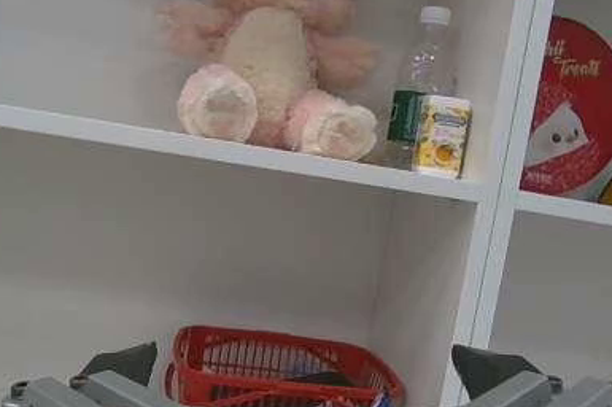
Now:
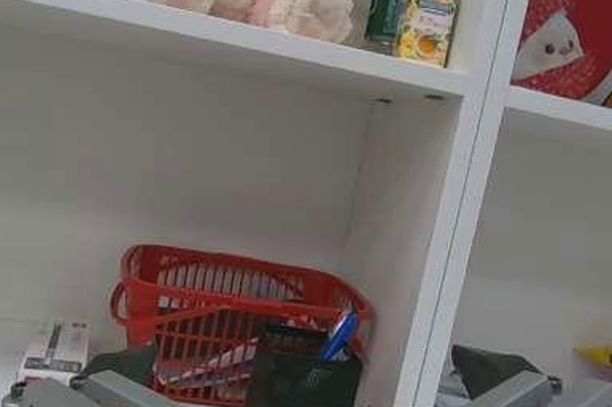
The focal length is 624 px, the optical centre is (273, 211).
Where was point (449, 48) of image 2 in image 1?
[463, 155]
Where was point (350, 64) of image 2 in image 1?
[375, 180]
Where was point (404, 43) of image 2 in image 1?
[423, 152]
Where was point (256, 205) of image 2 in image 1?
[291, 286]
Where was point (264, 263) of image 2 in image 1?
[300, 338]
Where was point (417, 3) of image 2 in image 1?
[433, 118]
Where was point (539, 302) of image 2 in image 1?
[559, 366]
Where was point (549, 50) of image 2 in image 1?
[556, 139]
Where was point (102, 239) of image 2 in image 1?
[151, 321]
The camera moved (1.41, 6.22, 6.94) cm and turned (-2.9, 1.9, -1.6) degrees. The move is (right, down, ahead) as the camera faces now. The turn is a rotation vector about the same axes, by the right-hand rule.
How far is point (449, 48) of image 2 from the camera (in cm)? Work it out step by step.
In image 1: (463, 155)
Lens distortion: small
Corrected for the turn = (463, 155) rotated by (2.9, -1.9, 1.6) degrees = (444, 129)
Disparity in y = 129 - 48 = 81 px
Pixels from centre = 129 - 211 = -82 px
Depth = (focal length · move down - pixels from centre · move ahead) / disparity = (624 · 6.22 - (-82) · 6.94) / 81 = (3881.28 - (-569.08)) / 81 = 4450.36 / 81 = 54.9 cm
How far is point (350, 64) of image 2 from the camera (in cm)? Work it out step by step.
In image 1: (375, 180)
Lens distortion: small
Corrected for the turn = (375, 180) rotated by (2.9, -1.9, 1.6) degrees = (355, 151)
Disparity in y = 151 - 64 = 87 px
Pixels from centre = 151 - 211 = -60 px
Depth = (focal length · move down - pixels from centre · move ahead) / disparity = (624 · 6.22 - (-60) · 6.94) / 87 = (3881.28 - (-416.4)) / 87 = 4297.68 / 87 = 49.4 cm
